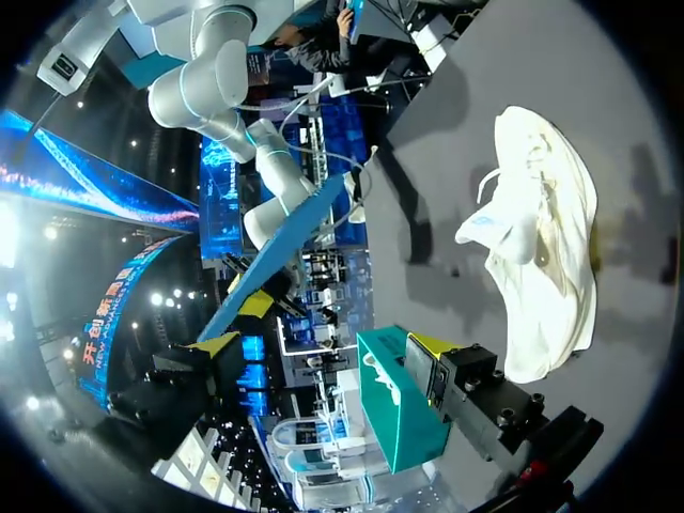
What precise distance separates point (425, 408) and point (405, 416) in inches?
1.85

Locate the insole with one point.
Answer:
(283, 251)

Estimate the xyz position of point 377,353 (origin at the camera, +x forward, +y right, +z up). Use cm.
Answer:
(53.3, 10.9, -24.8)

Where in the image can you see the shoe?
(545,246)

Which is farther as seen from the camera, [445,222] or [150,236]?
[150,236]

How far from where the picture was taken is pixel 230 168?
2.592 m

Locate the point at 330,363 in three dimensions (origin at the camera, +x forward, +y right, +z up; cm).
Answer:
(594.3, -12.3, -307.6)

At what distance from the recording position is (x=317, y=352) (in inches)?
235.89

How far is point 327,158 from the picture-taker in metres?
2.415

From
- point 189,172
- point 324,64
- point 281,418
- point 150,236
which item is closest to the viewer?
point 324,64

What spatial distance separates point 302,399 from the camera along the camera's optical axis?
18.901ft

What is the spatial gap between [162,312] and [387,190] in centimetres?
547.2

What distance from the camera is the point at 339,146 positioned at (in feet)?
7.631

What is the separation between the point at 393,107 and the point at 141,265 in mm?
5030

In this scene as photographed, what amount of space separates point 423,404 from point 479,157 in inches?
18.20

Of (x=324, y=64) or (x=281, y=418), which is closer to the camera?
(x=324, y=64)

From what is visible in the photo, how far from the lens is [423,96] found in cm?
37.9

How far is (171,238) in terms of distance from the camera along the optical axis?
170.98 inches

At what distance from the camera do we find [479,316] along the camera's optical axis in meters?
0.325
